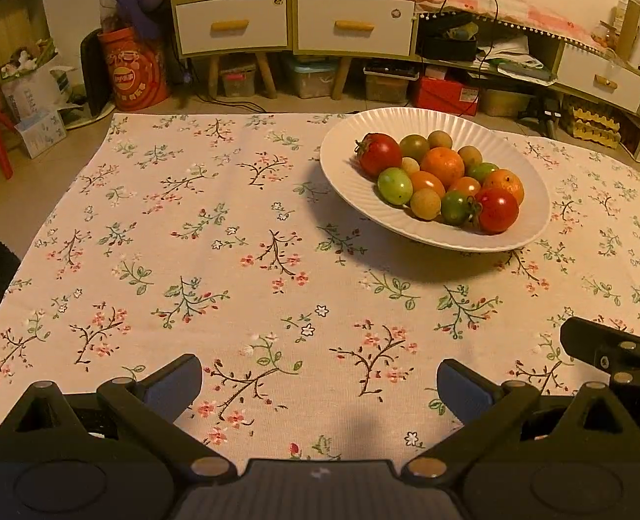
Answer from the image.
point (36, 221) depth from viewpoint:
0.80m
point (13, 293) depth from viewpoint:
0.25m
point (298, 400) depth from viewpoint:
0.21m
point (176, 275) depth from viewpoint:
0.27m
point (199, 87) depth from viewpoint:
1.20m
point (252, 445) depth from viewpoint:
0.19m
camera depth of point (64, 442):
0.05m
